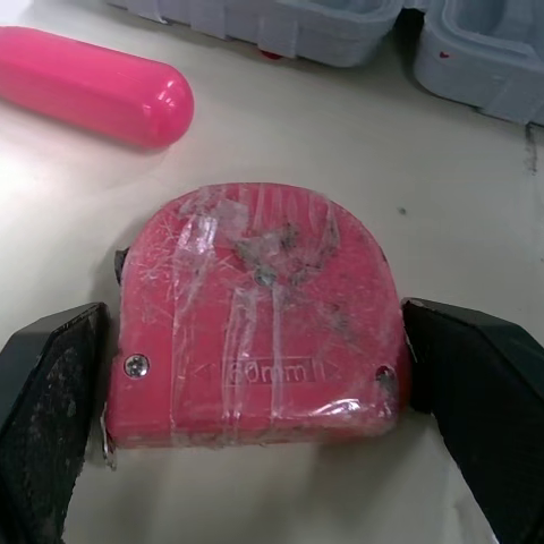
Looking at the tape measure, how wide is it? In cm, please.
5.5

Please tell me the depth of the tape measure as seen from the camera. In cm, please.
8.5

